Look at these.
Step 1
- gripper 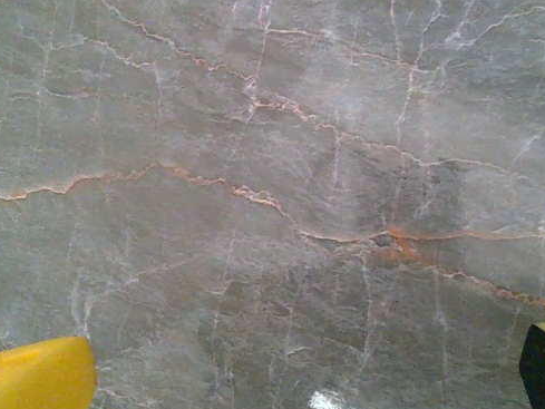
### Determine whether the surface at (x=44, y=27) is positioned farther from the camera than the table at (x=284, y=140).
yes

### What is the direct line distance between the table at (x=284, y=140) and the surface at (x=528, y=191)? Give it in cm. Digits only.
6.6

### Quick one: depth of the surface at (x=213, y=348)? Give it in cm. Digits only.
13.1

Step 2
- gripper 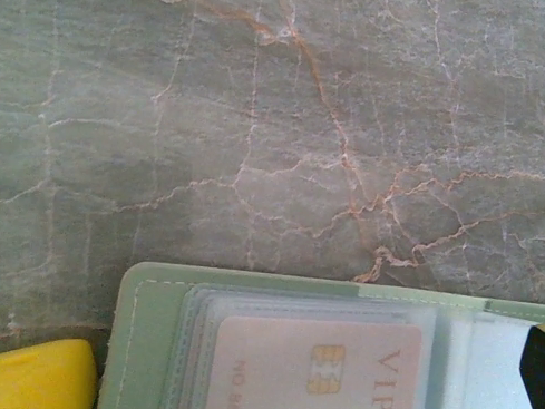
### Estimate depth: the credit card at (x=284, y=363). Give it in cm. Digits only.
10.2

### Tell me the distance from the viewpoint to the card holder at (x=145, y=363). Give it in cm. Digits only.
10.3

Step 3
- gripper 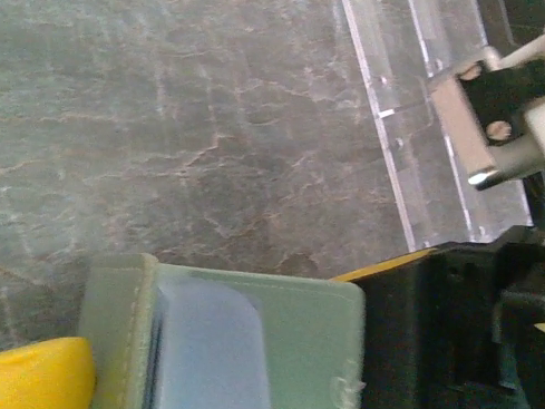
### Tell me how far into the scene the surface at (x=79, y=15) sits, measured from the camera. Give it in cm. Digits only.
15.6

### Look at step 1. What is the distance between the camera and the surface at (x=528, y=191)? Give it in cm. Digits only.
10.6

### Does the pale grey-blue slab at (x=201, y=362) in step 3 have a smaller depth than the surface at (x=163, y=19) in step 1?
yes

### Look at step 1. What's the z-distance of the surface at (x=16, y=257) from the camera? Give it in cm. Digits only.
15.2

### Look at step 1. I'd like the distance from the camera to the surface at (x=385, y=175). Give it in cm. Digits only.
11.7

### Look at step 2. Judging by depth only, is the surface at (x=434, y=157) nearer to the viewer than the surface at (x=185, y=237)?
no

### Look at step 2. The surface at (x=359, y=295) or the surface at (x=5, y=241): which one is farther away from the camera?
surface at (x=359, y=295)

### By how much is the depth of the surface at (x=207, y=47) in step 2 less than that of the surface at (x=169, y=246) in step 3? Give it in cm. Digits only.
6.0

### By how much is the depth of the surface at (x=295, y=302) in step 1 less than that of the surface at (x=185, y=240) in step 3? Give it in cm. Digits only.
4.7

